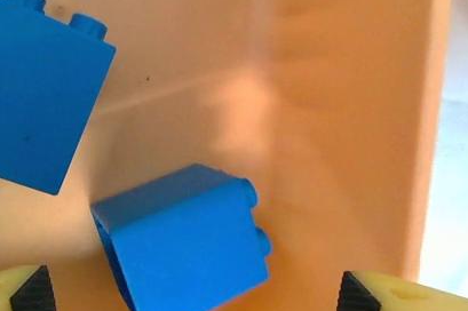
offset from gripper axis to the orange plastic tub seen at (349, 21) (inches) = right by 1.8, up by 1.6
